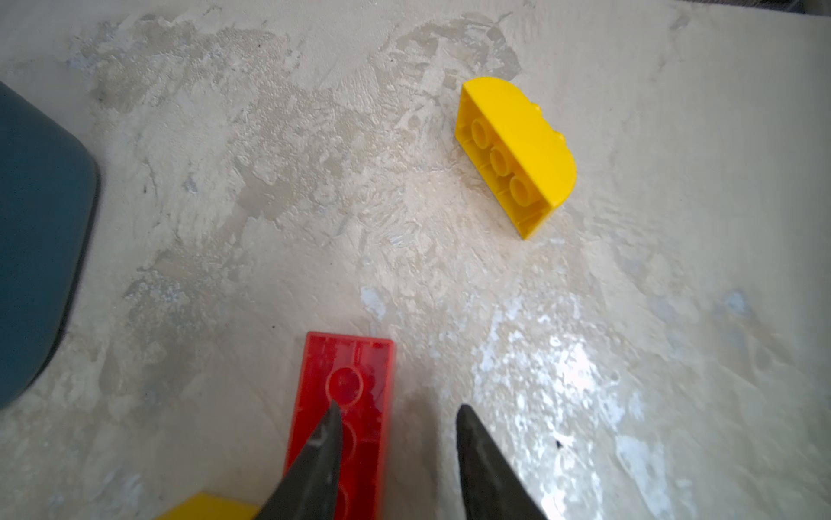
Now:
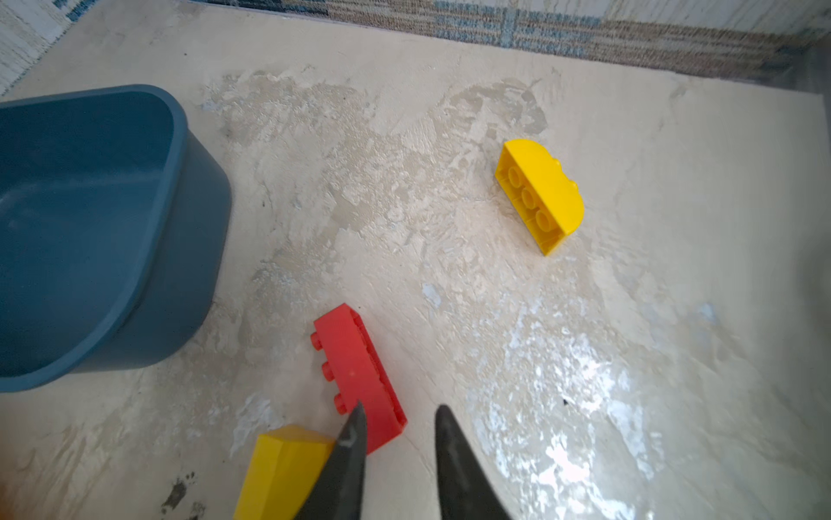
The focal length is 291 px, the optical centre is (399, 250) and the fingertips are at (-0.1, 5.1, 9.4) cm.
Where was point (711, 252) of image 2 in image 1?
[736, 223]
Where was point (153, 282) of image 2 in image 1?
out of view
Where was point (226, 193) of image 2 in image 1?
[90, 176]
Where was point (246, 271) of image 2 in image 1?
[117, 284]
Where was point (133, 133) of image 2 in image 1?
out of view
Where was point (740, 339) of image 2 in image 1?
[783, 337]
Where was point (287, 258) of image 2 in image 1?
[174, 263]
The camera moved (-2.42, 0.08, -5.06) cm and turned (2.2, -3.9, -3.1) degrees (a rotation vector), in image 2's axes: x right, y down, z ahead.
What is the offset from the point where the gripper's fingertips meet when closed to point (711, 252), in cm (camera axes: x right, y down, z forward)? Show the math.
In image 1: (736, 223)
Lens distortion: small
Without the rotation = (736, 223) rotated by (-2.2, 3.9, 3.1) degrees = (787, 253)
Parallax in x = 787 − 711 = 76 px
Pixels from centre = 787 − 399 = 388 px
Depth = (focal length × move right − pixels from centre × move ahead) ÷ parallax = (291 × (-2.42) − 388 × (-5.06)) ÷ 76 = (-704.22 − (-1963.28)) ÷ 76 = 1259.06 ÷ 76 = 16.6 cm
Right of the camera = (x − centre x) × depth ÷ focal length = (711 − 399) × 16.6 ÷ 291 = 17.8 cm
Down from the camera = (y − centre y) × depth ÷ focal length = (252 − 250) × 16.6 ÷ 291 = 0.1 cm
Offset = (right, down, depth) − fingertips = (17.8, 0.1, 16.6) − (-0.1, 5.1, 9.4) = (17.9, -5.0, 7.2) cm
Is that point where the fingertips would close? no
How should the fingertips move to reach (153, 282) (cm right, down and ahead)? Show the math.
In image 1: out of view, so can't triangulate
Estimated depth ≈ 14.4 cm
Right of the camera = (x − centre x) × depth ÷ focal length = (153 − 399) × 14.4 ÷ 291 = -12.2 cm
Down from the camera = (y − centre y) × depth ÷ focal length = (282 − 250) × 14.4 ÷ 291 = 1.6 cm
Offset = (right, down, depth) − fingertips = (-12.2, 1.6, 14.4) − (-0.1, 5.1, 9.4) = (-12.1, -3.5, 5.0) cm
Is that point where the fingertips would close? no
